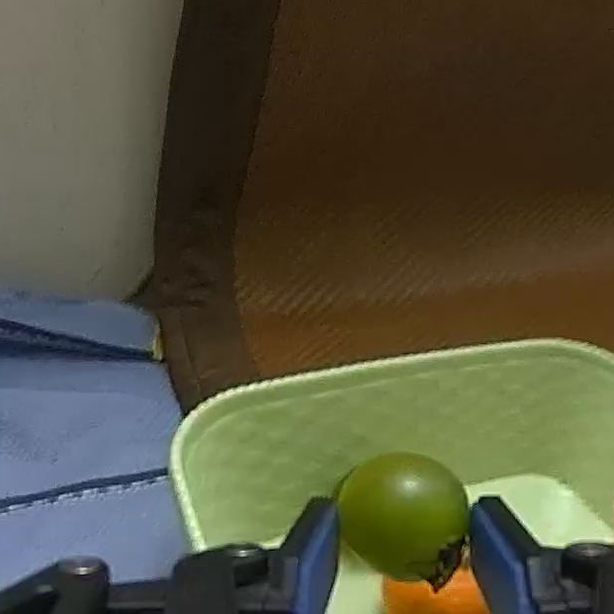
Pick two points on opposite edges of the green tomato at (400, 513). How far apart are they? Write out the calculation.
Actual size ≈ 2.7 cm
Edges: (391, 580), (410, 452)
Size in the image = √((410 − 391)² + (580 − 452)²) = 129 px
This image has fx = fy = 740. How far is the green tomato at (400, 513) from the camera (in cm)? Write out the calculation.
Distance from the camera = focal length × actual size ÷ size in the image = 740 × 2.7 ÷ 129 = 15.5 cm
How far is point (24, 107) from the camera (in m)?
0.267
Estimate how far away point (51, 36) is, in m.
0.255
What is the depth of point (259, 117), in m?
0.301
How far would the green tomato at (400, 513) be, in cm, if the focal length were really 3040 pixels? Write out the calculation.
Distance from the camera = focal length × actual size ÷ size in the image = 3040 × 2.7 ÷ 129 = 63.6 cm
